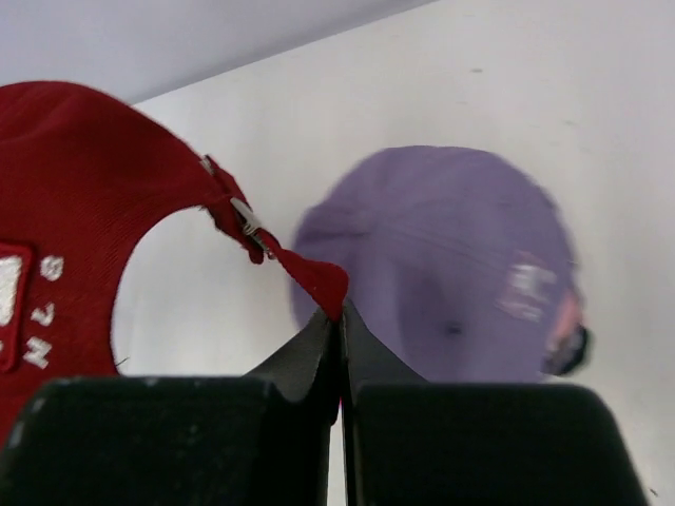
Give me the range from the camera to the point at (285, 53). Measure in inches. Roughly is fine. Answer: 25 inches
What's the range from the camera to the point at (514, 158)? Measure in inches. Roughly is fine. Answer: 18 inches
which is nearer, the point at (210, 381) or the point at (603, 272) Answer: The point at (210, 381)
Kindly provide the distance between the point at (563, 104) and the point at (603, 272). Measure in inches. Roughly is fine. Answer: 7 inches
